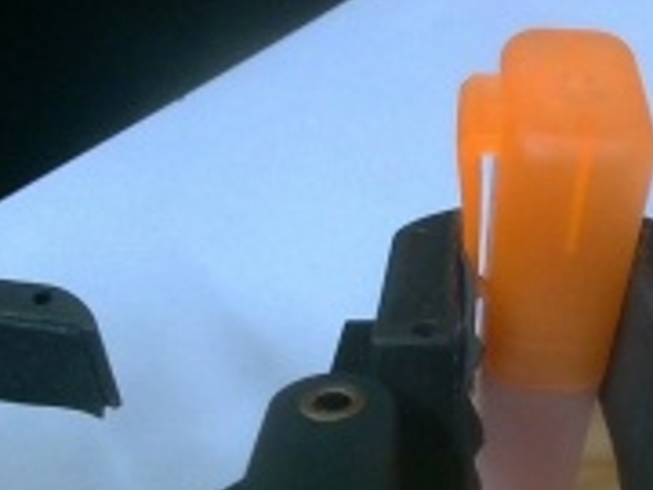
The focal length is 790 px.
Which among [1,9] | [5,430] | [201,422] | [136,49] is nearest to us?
[201,422]

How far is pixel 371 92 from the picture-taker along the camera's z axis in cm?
39.0

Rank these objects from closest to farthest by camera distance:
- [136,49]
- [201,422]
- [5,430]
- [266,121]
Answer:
[201,422], [5,430], [266,121], [136,49]

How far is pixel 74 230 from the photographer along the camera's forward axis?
38.6 cm

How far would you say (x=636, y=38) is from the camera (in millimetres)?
359

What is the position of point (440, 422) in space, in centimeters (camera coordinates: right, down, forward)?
(1.0, 1.6, 6.9)

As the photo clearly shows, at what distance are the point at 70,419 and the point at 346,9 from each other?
10.52 inches

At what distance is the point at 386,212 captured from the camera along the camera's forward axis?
1.086ft

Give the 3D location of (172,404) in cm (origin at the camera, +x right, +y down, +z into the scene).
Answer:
(-5.4, 5.8, 29.7)

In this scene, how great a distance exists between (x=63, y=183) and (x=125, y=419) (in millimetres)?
158

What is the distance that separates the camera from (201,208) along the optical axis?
0.37 m

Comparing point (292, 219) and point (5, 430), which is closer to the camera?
point (5, 430)

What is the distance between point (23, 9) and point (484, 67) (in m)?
0.56

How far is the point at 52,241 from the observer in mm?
385

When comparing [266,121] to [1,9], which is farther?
[1,9]

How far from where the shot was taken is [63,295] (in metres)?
0.14

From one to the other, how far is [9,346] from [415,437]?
9.4 centimetres

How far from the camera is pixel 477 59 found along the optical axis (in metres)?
0.38

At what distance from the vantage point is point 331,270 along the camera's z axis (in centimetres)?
31.8

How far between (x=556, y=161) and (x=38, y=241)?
0.35 meters

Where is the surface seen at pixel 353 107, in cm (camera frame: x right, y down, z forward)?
(1.5, -6.7, 38.7)

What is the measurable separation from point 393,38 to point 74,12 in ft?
1.63
